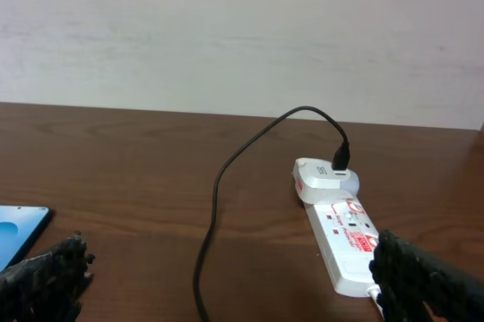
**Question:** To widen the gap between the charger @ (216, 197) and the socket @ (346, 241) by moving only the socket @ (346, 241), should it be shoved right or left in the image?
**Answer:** right

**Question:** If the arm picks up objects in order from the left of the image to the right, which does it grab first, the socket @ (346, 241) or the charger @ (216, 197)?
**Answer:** the charger

